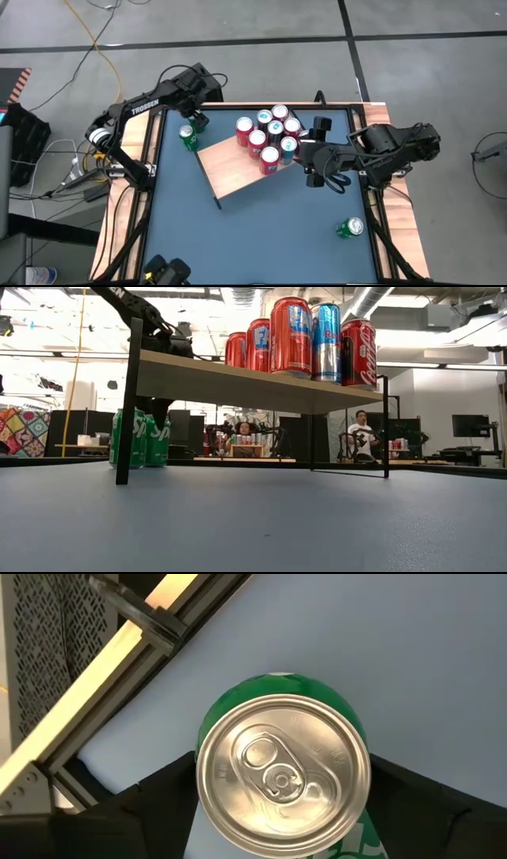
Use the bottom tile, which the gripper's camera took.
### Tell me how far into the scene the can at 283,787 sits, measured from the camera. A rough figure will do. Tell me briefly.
The can at 283,787 sits about 8 centimetres away.

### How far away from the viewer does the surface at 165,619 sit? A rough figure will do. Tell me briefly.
Depth: 17 centimetres.

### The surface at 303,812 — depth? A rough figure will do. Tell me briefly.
I'd say 9 centimetres.

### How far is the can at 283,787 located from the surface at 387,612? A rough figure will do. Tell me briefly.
About 17 centimetres.

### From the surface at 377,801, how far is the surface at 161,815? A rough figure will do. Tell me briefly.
Somewhere around 7 centimetres.

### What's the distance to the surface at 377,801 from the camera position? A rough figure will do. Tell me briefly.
9 centimetres.

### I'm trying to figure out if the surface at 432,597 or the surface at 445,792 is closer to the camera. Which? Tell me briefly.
The surface at 445,792 is in front.

